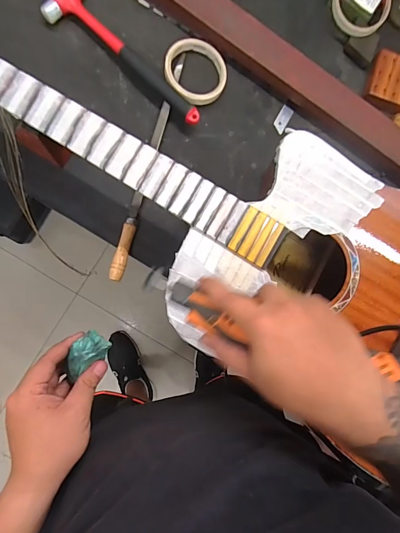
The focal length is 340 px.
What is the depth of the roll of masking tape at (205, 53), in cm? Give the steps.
Opposite edges: (195, 38), (195, 106)
True size ≈ 9.9 cm
Size in the image = 106 − 38 = 68 px
Distance from the camera = focal length × true size ÷ size in the image = 340 × 9.9 ÷ 68 = 49.5 cm
